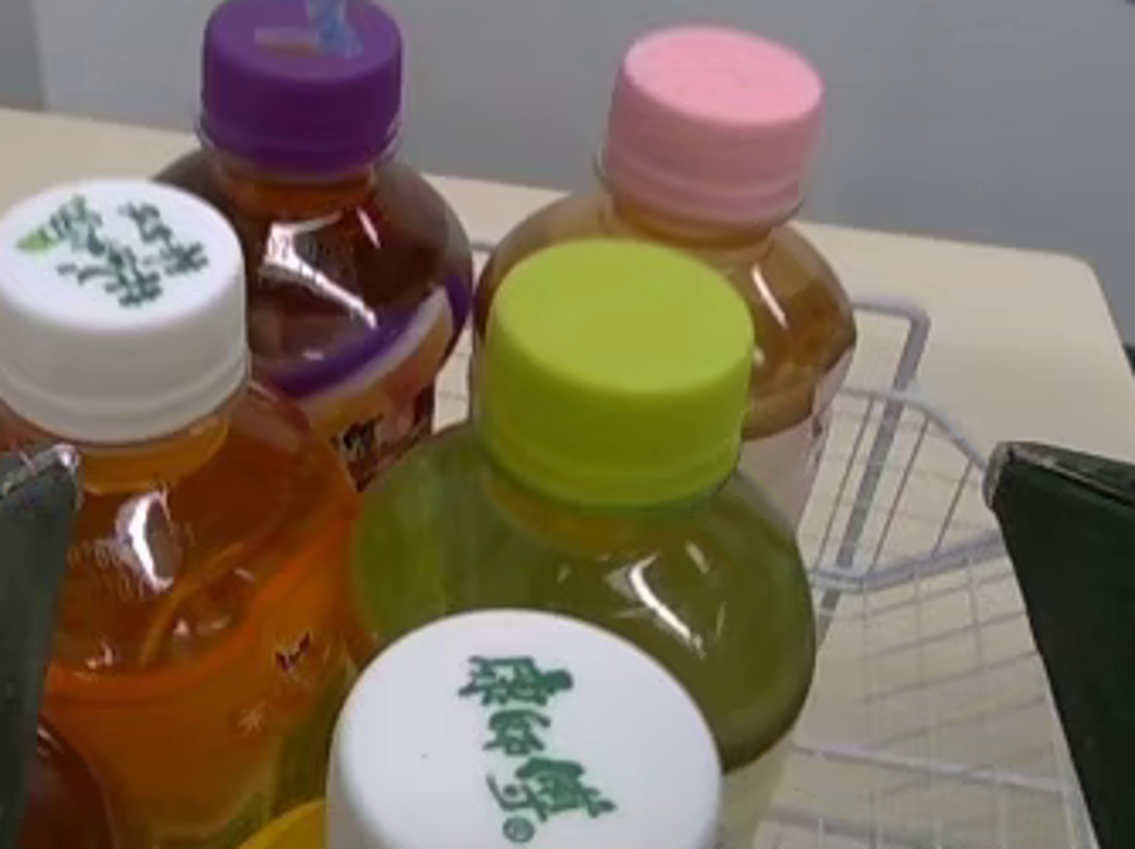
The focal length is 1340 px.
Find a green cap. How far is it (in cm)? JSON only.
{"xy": [616, 341], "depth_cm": 14.3}
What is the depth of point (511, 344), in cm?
14.2
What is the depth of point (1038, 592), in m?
0.094
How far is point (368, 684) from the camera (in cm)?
9.7
